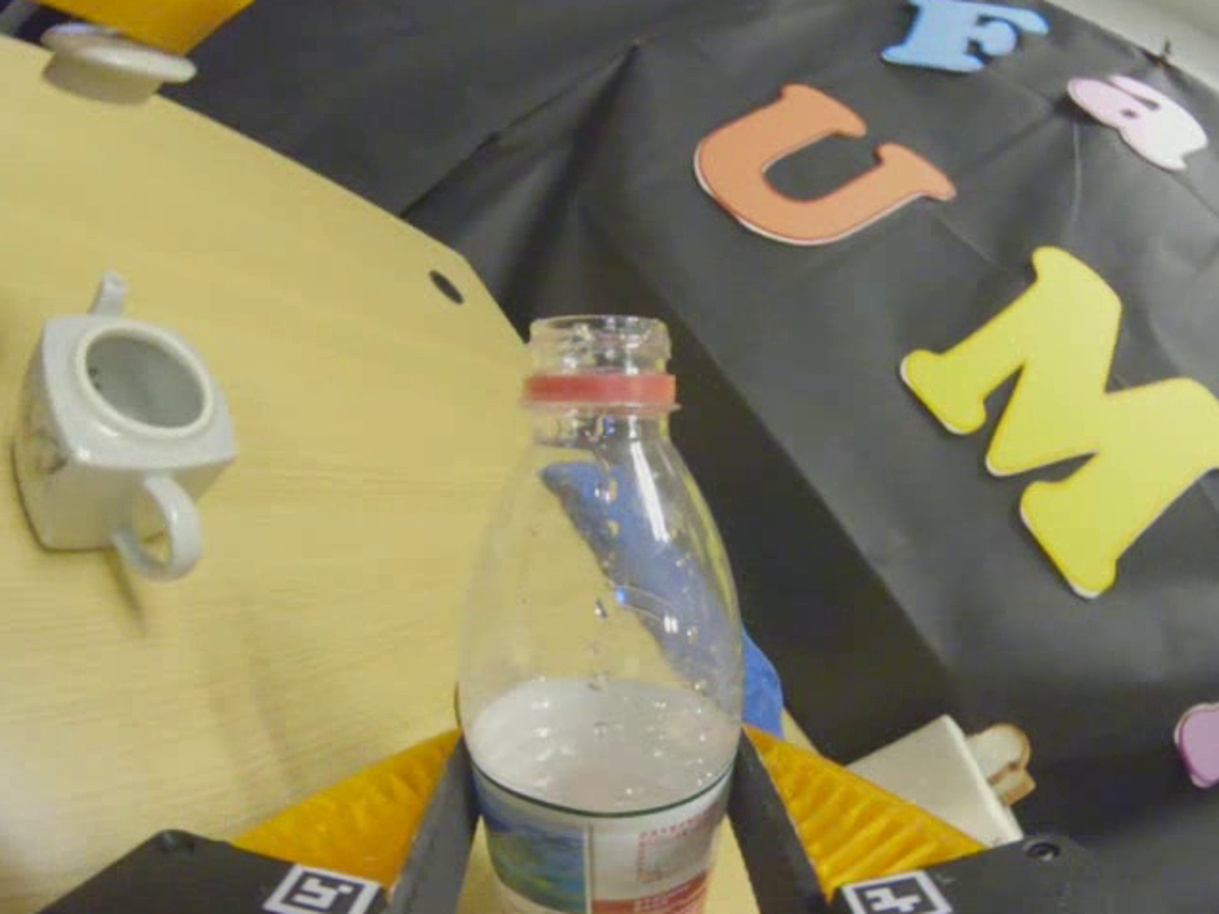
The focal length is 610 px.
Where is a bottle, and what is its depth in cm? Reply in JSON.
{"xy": [603, 640], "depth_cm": 10.7}
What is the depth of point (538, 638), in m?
0.109
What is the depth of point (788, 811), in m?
0.098
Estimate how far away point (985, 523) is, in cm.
55.6
